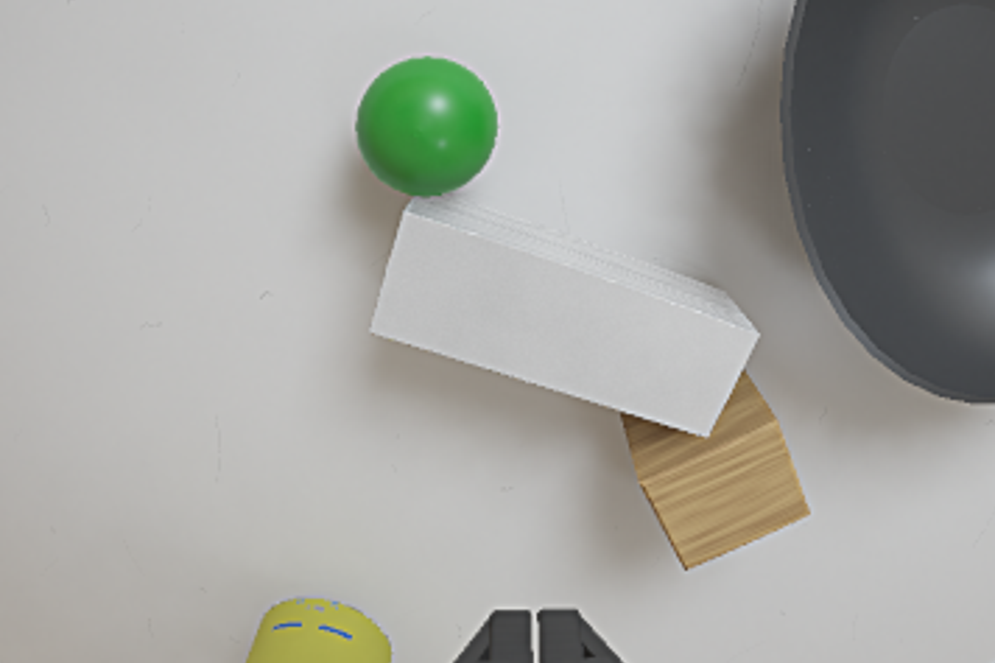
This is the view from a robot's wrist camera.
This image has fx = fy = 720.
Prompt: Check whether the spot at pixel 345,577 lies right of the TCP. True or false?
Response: False.

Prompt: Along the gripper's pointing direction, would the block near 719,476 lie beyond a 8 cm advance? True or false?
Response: True.

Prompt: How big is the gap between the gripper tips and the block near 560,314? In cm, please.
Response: Around 11.6 cm.

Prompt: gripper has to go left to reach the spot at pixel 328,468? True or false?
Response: True.

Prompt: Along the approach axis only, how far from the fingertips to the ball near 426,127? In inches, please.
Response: Around 4.5 in.

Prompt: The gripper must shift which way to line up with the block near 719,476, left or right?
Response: Right.

